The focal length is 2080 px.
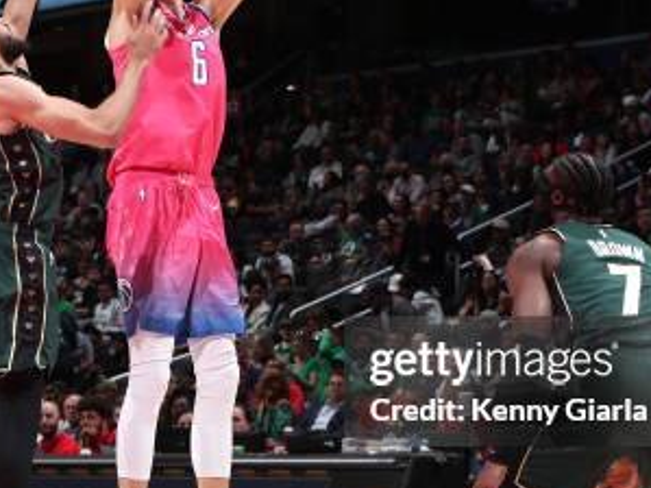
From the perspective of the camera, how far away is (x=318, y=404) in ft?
50.7

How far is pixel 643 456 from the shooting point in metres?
6.41

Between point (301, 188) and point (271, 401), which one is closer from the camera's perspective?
point (271, 401)

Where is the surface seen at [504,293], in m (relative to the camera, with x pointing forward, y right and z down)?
(17.09, 1.46, 0.40)

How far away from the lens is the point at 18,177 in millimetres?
7310

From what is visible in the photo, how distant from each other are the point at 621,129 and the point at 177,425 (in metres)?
8.29

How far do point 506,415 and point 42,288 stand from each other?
1700 mm

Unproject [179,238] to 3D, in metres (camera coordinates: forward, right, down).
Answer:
(7.15, -0.50, -0.02)

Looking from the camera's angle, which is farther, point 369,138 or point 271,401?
point 369,138

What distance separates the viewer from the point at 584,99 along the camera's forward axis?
22734mm

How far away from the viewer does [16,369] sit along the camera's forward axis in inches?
280

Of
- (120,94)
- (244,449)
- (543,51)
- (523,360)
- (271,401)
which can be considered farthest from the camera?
(543,51)

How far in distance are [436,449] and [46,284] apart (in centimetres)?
519

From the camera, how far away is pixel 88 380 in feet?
62.4

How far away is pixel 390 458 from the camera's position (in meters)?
12.0

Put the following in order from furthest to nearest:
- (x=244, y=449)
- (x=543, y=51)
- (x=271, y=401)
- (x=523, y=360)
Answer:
(x=543, y=51), (x=271, y=401), (x=244, y=449), (x=523, y=360)

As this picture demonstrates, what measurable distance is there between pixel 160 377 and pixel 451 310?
487 inches

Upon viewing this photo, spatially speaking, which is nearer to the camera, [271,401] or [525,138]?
[271,401]

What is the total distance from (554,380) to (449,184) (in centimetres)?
1377

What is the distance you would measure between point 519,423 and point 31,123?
6.27 feet

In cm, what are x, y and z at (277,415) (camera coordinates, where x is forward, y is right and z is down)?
(1535, -35, 126)

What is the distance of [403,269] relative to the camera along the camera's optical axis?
19.9 metres

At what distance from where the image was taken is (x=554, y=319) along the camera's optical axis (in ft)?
21.4
